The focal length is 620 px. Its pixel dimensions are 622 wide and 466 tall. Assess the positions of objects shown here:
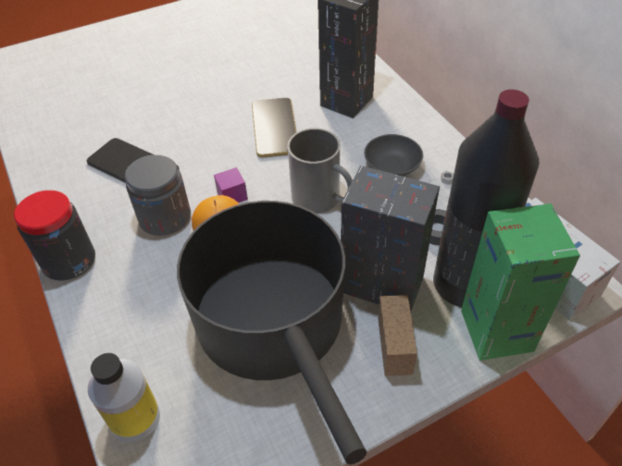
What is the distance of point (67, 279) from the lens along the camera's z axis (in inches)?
34.23

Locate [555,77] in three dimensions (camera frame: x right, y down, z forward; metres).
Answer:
(0.415, -0.264, 1.042)

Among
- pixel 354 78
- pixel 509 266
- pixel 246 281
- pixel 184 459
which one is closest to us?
pixel 509 266

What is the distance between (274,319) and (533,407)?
881mm

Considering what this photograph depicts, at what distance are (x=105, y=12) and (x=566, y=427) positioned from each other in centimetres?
233.8

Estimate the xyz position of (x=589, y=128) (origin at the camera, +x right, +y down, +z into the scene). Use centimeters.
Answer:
(46.1, -17.3, 101.7)

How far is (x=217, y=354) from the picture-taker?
2.465ft

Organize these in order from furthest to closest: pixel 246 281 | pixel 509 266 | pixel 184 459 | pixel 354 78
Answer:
pixel 354 78
pixel 246 281
pixel 184 459
pixel 509 266

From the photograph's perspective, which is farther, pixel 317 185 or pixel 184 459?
pixel 317 185

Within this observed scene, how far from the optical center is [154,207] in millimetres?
873

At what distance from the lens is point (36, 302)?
1668 mm

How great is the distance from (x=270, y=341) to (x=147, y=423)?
16.9cm

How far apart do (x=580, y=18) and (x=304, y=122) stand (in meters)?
0.472

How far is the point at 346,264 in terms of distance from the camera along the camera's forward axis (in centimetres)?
79.7

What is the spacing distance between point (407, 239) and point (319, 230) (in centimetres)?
13.3

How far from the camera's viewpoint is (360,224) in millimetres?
728

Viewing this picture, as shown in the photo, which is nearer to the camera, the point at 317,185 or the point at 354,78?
the point at 317,185

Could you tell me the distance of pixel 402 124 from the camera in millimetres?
1078

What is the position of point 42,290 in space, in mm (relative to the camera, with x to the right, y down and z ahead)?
(-721, 155, 1693)

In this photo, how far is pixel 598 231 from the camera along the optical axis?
1088 mm

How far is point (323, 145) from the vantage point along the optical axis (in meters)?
0.935

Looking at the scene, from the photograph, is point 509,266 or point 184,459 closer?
point 509,266

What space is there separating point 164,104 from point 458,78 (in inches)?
23.74
